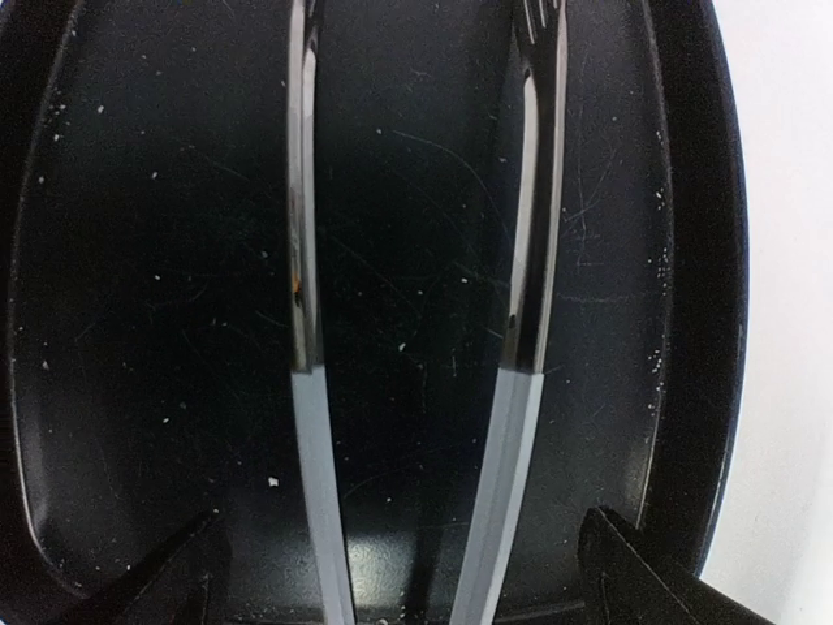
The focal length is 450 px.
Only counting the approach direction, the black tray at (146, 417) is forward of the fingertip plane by 24mm.
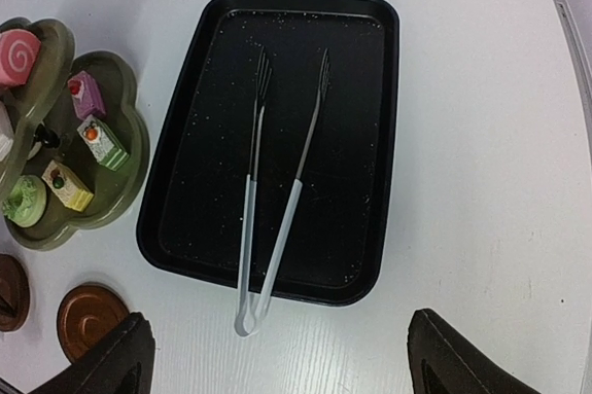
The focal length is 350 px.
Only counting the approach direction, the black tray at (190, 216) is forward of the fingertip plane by 231mm.
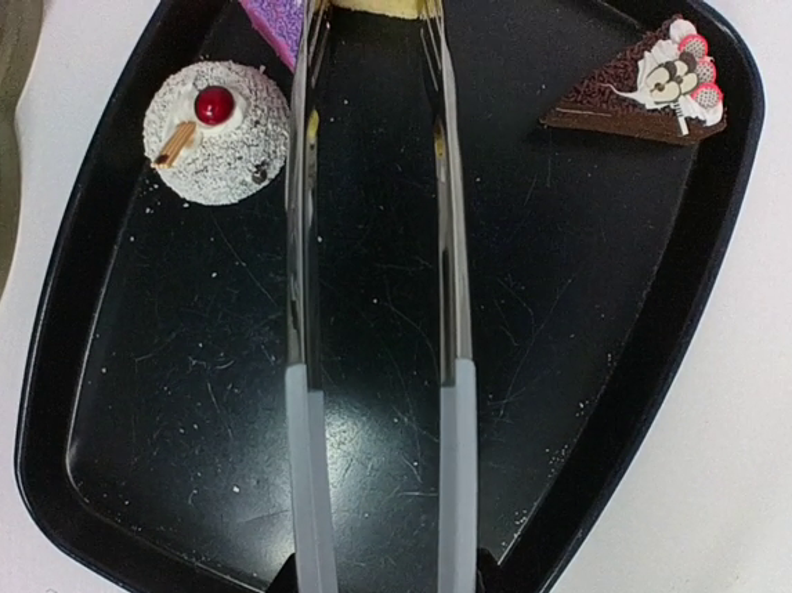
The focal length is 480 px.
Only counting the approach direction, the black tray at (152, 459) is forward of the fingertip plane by 85mm.
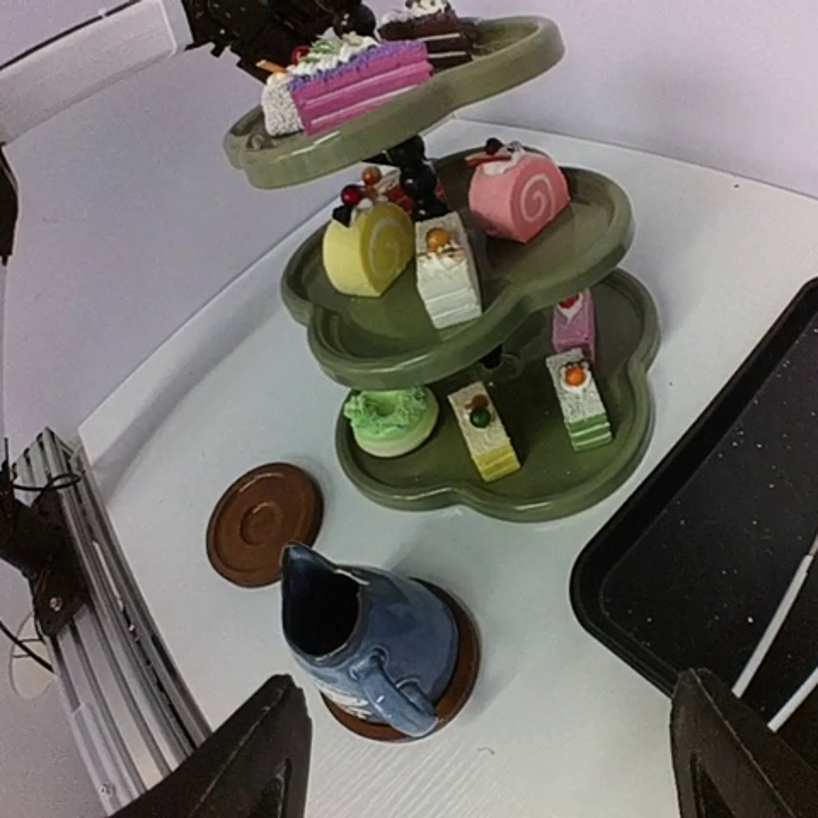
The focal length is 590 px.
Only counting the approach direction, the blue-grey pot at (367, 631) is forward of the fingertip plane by 135mm.
